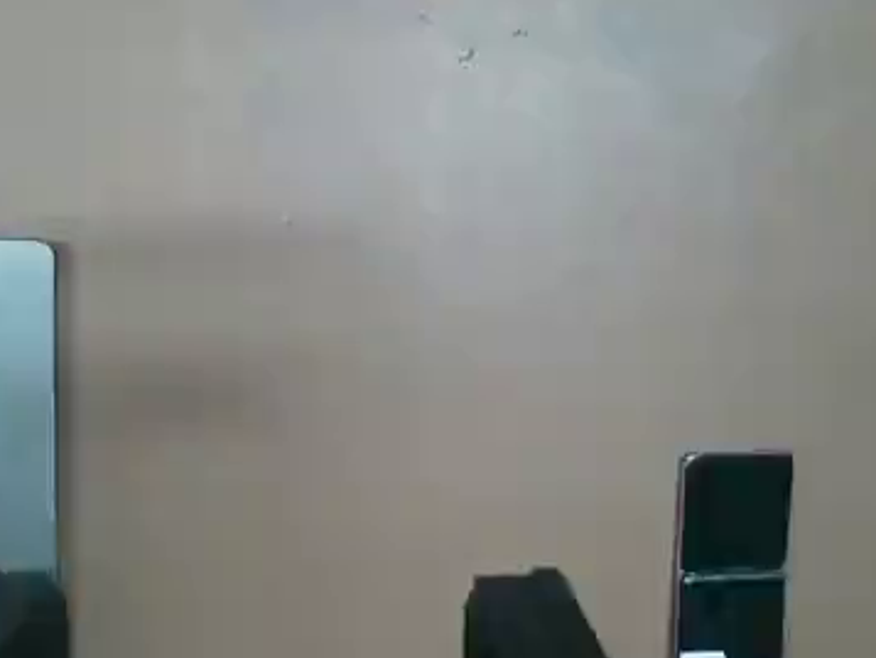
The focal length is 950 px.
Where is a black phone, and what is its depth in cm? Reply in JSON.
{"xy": [732, 511], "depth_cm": 62.8}
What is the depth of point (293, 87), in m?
0.581
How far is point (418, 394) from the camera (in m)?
0.612
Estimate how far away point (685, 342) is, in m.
0.610
